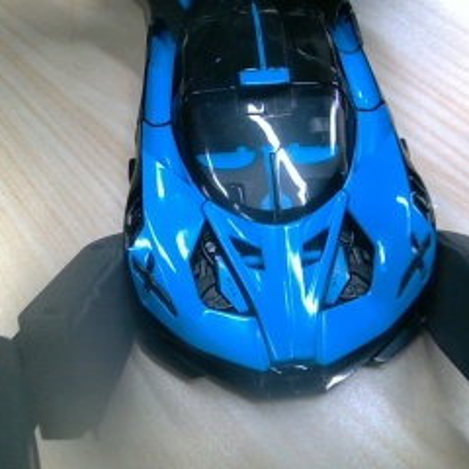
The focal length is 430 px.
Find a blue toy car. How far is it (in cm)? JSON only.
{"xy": [280, 227], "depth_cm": 9.2}
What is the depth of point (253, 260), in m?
0.089
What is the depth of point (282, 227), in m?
0.092
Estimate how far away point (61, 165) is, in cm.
13.0
